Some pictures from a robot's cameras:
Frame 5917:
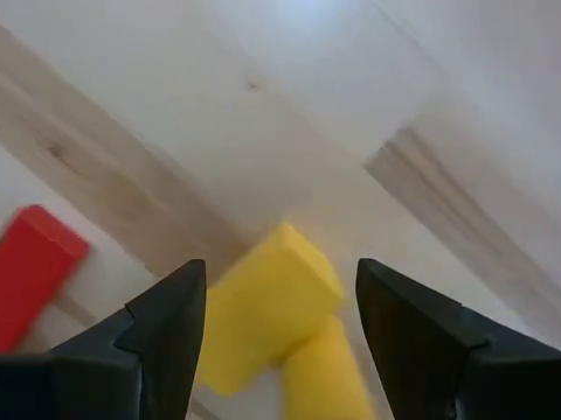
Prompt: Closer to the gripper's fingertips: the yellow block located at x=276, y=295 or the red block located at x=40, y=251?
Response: The yellow block

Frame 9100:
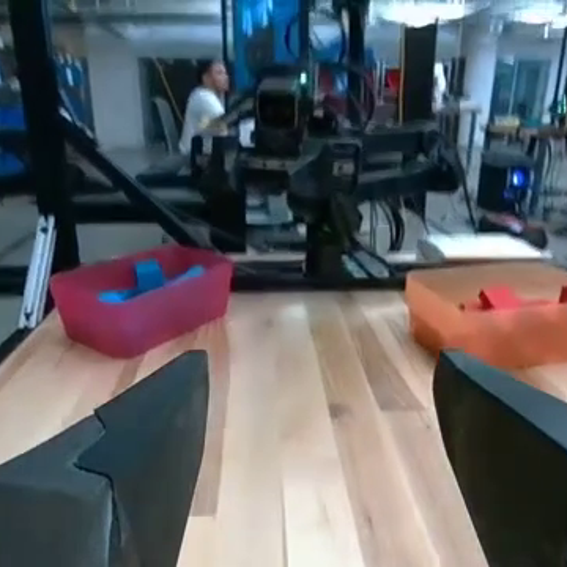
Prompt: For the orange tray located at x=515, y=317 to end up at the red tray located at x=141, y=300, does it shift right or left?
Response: Left

